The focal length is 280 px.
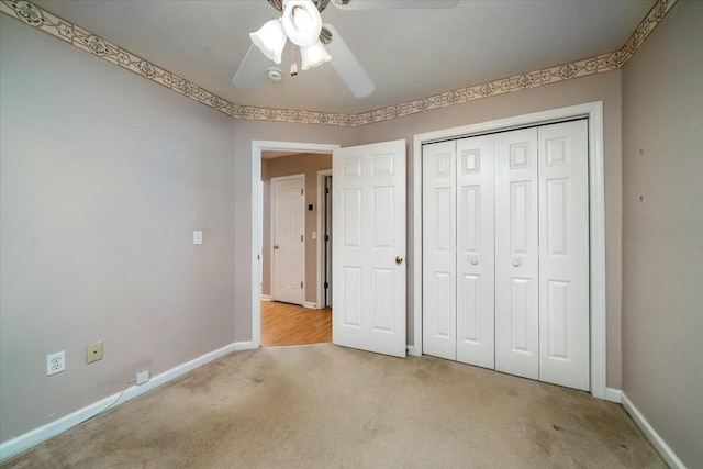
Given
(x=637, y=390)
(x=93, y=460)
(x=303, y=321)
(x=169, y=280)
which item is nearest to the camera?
(x=93, y=460)

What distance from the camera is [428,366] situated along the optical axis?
7.72ft

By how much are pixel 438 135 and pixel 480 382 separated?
2.04 metres

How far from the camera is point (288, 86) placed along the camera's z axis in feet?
7.45

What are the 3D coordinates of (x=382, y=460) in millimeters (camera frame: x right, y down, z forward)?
(156, 1129, 1382)

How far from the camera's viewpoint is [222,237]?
2578 mm

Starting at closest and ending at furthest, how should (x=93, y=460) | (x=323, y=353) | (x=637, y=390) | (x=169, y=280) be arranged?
(x=93, y=460)
(x=637, y=390)
(x=169, y=280)
(x=323, y=353)

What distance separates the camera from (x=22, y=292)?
146 cm

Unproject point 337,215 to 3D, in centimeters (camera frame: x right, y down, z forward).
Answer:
(-14, -19, 281)

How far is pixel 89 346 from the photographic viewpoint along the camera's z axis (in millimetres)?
1710

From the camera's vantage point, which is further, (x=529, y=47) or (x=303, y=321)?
(x=303, y=321)

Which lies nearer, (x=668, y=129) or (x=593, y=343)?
(x=668, y=129)

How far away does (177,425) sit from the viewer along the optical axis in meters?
1.63

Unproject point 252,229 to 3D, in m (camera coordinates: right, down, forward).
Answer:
(-0.97, -0.05, 2.71)

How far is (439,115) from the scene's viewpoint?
247 cm

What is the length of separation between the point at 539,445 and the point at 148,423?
2226 millimetres

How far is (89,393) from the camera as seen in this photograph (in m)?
1.71

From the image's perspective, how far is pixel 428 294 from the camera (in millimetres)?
2551

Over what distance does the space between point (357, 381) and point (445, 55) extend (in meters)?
2.45

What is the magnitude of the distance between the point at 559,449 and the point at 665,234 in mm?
1252

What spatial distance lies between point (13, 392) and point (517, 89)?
12.1 feet

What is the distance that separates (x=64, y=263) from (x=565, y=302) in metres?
3.29

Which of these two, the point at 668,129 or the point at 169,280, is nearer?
the point at 668,129
